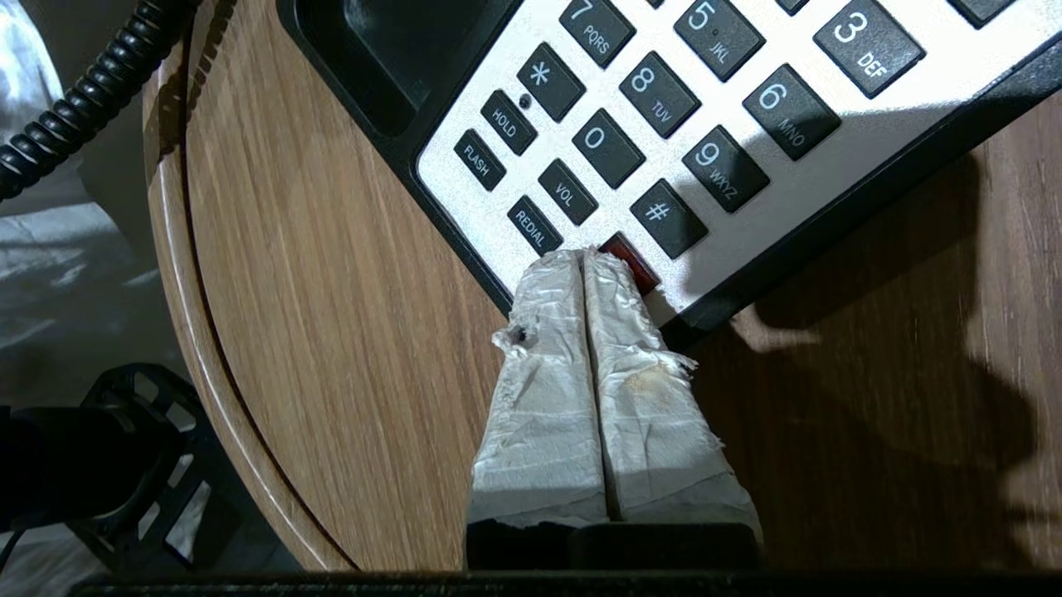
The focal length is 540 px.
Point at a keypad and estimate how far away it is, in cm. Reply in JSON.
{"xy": [654, 89], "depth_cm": 10.1}
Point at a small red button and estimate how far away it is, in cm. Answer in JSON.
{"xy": [617, 245], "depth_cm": 11.4}
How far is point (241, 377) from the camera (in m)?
0.234
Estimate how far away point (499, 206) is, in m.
0.127
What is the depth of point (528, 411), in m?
0.080
